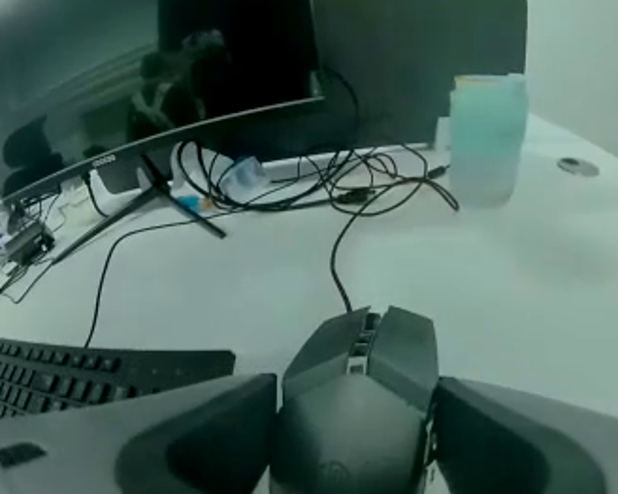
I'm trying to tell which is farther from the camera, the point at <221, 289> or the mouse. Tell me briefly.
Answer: Looks like the point at <221, 289>.
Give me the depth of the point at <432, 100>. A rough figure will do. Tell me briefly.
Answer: 37 cm or so.
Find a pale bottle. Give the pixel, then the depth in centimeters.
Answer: <487, 140>, 23 cm
